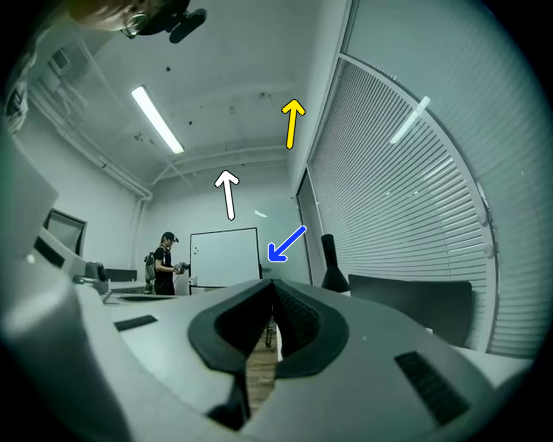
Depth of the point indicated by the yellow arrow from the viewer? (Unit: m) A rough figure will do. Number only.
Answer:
1.5
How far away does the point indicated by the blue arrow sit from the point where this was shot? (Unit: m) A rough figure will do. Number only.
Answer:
2.2
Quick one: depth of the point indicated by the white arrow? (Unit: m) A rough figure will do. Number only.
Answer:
2.7
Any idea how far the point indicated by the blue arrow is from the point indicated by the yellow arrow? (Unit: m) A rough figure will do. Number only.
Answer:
2.5
